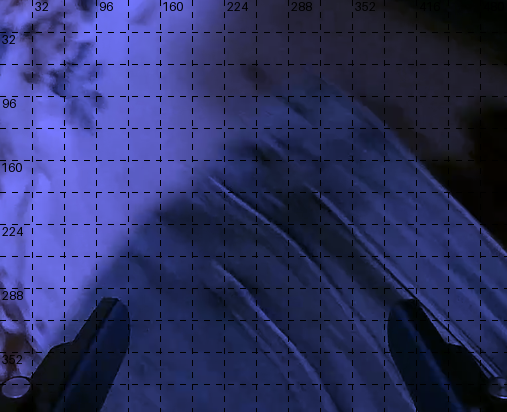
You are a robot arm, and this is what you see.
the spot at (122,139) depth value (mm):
247
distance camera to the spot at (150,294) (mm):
240
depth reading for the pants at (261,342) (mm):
215
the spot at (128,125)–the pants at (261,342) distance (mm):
153
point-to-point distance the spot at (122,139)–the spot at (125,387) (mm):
165
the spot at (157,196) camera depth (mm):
239
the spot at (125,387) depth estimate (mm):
246
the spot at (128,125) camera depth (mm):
244
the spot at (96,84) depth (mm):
253
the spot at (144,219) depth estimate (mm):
243
